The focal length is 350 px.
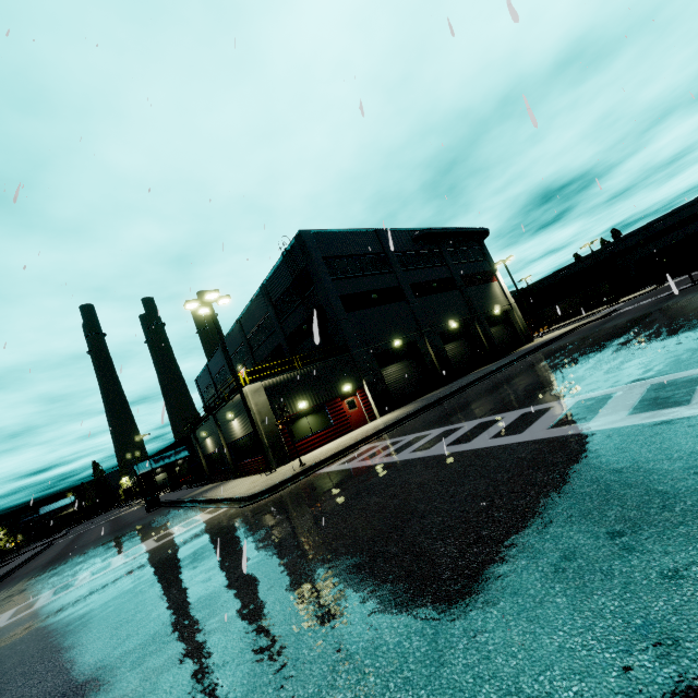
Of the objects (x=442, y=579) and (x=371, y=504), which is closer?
(x=442, y=579)

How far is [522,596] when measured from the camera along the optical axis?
293 centimetres

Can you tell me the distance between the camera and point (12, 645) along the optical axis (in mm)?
7848

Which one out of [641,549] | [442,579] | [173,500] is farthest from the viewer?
[173,500]

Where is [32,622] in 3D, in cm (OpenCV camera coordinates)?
(-835, 720, 920)

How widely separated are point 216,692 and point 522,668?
2897mm

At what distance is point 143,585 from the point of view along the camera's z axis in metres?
8.22

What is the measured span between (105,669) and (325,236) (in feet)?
86.5

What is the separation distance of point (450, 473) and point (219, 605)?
449 centimetres

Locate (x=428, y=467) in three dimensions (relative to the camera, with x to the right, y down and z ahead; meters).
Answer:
(1.81, 2.70, 7.97)

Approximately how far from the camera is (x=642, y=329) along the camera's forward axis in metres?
15.1

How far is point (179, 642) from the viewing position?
4648mm

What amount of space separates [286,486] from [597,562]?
461 inches

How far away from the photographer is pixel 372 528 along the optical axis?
5.77 m

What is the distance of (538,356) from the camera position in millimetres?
23328

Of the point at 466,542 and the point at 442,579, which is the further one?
the point at 466,542

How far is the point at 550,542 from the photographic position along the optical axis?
3473mm

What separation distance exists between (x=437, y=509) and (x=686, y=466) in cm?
305

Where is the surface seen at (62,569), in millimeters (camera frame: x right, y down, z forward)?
(-14048, 10837, 17125)

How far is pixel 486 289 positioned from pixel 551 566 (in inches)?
1508

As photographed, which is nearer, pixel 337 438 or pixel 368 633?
pixel 368 633

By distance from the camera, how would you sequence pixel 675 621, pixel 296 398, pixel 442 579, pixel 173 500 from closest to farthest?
pixel 675 621 < pixel 442 579 < pixel 296 398 < pixel 173 500

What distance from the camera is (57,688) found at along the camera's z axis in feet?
15.8
